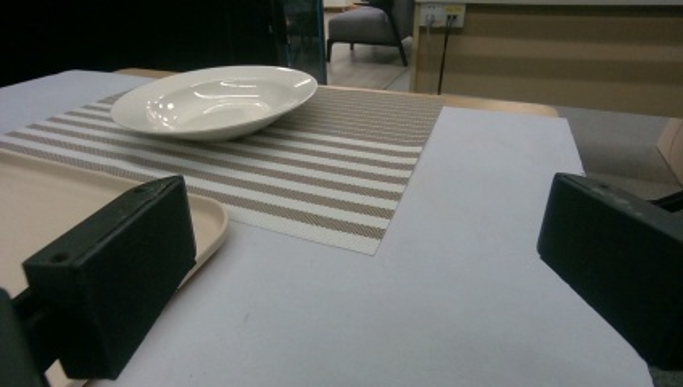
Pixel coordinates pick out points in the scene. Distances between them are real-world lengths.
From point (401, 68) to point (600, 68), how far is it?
7.054ft

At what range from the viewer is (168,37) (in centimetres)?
125.3

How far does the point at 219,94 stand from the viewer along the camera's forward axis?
442 mm

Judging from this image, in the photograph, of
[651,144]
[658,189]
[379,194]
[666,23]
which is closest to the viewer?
[379,194]

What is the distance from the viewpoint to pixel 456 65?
1475mm

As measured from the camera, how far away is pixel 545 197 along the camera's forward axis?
0.255 meters

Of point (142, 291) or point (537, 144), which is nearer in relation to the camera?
point (142, 291)

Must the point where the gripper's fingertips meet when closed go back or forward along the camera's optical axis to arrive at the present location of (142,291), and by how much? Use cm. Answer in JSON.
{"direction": "back", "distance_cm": 4.5}

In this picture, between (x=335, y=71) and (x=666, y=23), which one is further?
(x=335, y=71)

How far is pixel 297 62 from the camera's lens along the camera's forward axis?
182.4cm

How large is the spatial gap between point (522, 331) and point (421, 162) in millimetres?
172

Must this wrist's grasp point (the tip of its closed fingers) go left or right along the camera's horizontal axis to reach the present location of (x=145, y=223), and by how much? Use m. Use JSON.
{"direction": "left", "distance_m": 0.047}

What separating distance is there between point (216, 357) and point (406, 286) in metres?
0.102

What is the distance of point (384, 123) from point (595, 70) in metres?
1.379

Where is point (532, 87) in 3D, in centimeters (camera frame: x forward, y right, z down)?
(142.6, 78.4, -43.1)

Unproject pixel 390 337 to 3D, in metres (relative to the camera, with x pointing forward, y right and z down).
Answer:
(0.166, 0.024, 0.069)

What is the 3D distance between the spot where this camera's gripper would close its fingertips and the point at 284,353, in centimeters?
9.1

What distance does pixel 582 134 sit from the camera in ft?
6.697

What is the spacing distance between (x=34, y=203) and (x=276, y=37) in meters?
1.483

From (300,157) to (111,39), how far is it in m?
1.110

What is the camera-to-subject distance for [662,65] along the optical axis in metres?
1.254

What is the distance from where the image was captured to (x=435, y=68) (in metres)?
1.509

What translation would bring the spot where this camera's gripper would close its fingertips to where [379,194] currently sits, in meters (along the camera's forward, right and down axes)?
(0.157, 0.021, -0.006)

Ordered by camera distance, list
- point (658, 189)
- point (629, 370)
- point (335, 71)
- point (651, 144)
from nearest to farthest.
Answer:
point (629, 370) → point (658, 189) → point (651, 144) → point (335, 71)

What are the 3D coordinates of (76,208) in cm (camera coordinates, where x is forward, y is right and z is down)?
(26.2, -19.9, 1.2)

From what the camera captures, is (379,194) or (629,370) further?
(379,194)

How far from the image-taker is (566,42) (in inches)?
51.77
